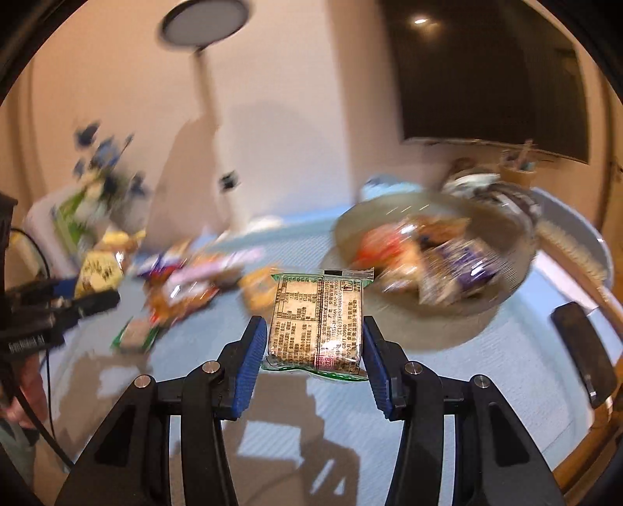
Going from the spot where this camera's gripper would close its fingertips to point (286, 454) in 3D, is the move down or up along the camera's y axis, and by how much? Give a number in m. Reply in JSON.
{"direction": "down", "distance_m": 0.128}

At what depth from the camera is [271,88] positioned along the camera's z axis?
408 mm

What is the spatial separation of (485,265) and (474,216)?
150 millimetres

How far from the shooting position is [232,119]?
0.44 meters

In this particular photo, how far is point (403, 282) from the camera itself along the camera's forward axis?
0.28 m

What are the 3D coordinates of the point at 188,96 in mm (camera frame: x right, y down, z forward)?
(-269, -366, 391)

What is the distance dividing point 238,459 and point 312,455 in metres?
0.07

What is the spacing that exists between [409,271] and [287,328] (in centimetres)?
21.5

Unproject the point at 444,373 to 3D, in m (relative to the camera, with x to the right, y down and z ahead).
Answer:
(0.131, 0.110, 0.187)

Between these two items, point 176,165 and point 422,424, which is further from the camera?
point 176,165

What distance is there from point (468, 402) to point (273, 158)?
535 millimetres

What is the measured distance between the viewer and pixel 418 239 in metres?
0.30

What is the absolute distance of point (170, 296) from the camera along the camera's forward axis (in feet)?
0.94

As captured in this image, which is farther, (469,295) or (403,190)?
(403,190)

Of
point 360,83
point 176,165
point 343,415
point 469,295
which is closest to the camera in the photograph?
point 343,415

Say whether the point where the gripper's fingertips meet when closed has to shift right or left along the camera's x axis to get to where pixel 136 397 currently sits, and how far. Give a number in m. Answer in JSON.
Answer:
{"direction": "left", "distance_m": 0.058}

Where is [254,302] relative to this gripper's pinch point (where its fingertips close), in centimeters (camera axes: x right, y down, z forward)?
(-6.5, 1.3, 14.5)

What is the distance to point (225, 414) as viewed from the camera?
6.1cm

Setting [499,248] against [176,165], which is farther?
[176,165]

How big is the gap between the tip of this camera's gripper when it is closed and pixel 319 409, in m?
0.12

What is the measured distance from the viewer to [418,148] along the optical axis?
492mm

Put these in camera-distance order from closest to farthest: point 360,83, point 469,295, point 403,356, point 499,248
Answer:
point 403,356 → point 469,295 → point 499,248 → point 360,83

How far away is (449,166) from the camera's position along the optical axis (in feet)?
1.69

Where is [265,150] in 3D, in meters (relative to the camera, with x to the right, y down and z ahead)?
(-0.096, -0.242, 0.485)

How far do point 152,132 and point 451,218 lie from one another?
2.097ft

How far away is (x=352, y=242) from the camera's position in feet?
1.06

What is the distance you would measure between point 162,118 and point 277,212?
1.244 feet
